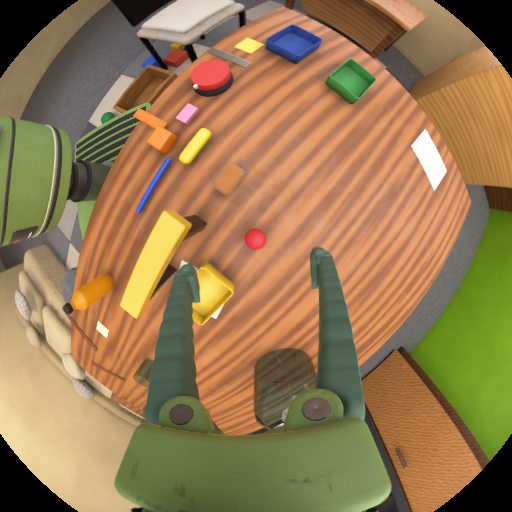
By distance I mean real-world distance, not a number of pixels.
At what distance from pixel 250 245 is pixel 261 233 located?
36mm

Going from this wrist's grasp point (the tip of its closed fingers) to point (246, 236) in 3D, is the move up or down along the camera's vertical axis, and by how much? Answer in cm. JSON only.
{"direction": "up", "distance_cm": 6.2}

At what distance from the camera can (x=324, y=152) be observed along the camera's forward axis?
39.6cm

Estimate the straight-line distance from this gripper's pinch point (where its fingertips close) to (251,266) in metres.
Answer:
0.24

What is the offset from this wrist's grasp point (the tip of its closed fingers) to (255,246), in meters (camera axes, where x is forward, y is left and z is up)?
(0.178, -0.002, 0.039)

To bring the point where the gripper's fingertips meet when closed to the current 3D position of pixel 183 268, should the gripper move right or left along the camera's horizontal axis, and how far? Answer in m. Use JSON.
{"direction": "left", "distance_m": 0.084}

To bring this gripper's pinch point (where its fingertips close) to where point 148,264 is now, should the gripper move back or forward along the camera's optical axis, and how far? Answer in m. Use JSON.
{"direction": "forward", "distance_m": 0.028}

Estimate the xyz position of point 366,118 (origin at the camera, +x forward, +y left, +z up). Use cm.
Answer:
(36.3, -31.1, 38.7)

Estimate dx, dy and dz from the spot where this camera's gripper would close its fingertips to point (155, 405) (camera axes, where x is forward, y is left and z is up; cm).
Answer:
(-18.4, 3.6, -4.0)

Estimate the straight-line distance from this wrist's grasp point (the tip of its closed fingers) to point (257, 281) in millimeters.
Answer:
253

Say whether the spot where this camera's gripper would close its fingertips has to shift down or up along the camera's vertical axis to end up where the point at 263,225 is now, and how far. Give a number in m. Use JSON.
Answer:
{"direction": "up", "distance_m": 0.091}

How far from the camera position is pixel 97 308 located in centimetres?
50.6

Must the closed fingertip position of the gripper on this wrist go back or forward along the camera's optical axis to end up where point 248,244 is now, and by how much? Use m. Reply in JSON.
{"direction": "forward", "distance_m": 0.183}

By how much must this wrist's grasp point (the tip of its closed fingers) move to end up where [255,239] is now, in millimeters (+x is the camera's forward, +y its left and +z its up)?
(172, -2, 54)

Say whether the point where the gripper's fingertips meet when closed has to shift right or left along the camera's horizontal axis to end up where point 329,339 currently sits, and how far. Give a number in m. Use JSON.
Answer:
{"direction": "right", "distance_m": 0.039}

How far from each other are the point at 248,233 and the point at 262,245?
0.134 feet

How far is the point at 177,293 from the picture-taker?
15.7cm

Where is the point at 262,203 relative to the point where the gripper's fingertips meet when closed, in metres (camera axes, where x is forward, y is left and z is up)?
(0.197, -0.018, 0.142)

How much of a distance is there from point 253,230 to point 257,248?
41 mm

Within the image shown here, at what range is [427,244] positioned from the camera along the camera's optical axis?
46.4 cm
